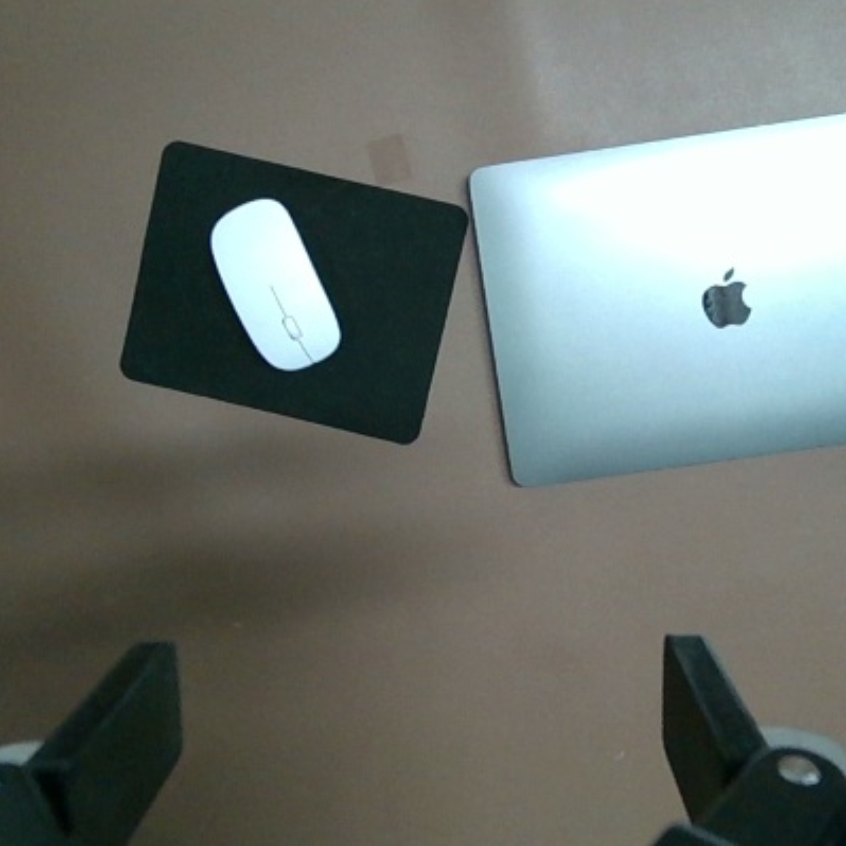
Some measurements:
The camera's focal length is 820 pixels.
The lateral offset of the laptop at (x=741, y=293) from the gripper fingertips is 179 millimetres to the right.
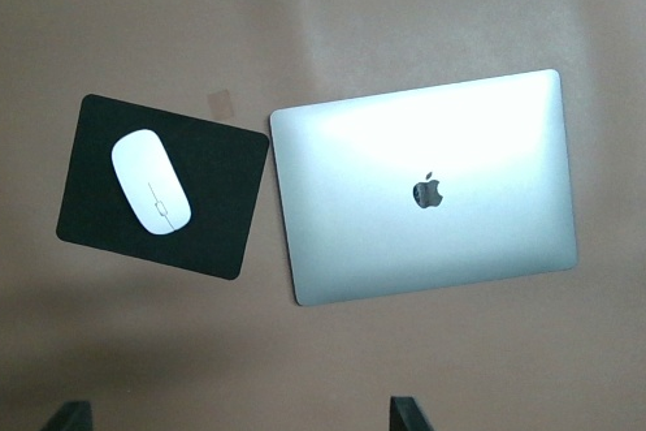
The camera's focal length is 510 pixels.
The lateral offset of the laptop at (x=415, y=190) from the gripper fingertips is 156 millimetres to the right.
